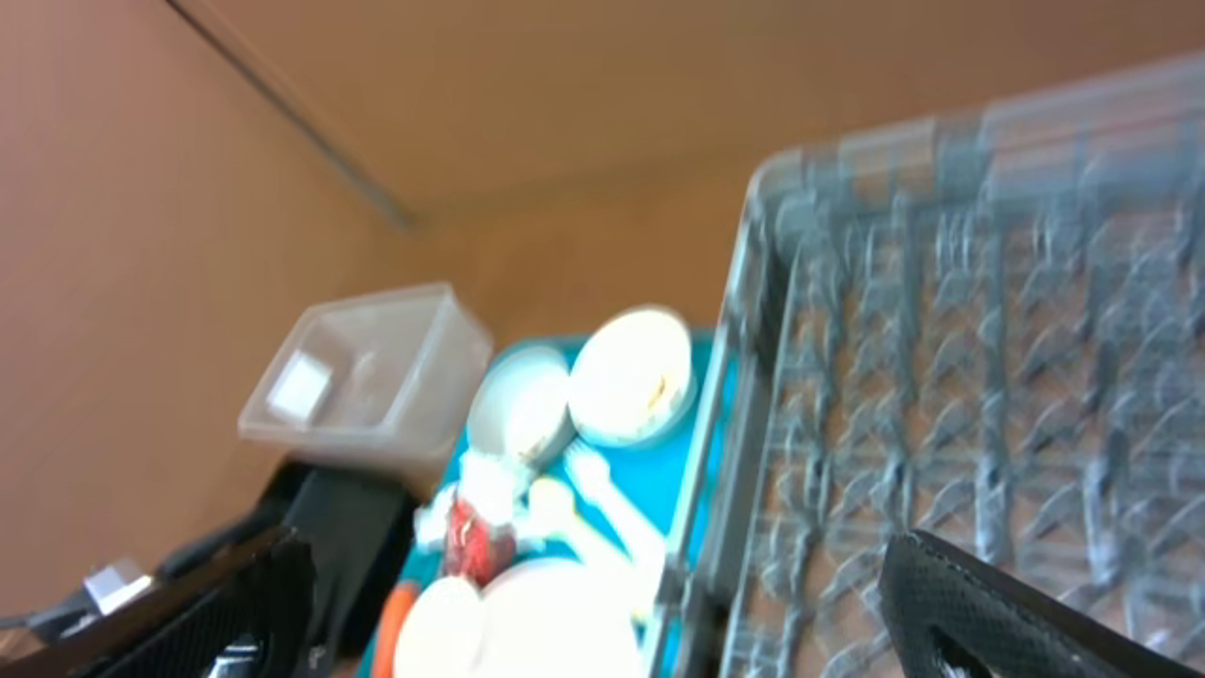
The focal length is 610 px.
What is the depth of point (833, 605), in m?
0.377
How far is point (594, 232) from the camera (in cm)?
76.4
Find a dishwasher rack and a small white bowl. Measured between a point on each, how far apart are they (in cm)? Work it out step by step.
Dishwasher rack: pixel (964, 313), depth ≈ 43.2 cm
Small white bowl: pixel (633, 375), depth ≈ 56.0 cm
Gap across the image ≈ 23.4 cm
Depth gap = 56.0 - 43.2 = 12.8 cm
Total distance = √(gap across the image² + depth gap²) = √(23.4² + 12.8²) = 26.7 cm
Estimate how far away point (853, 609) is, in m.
0.371
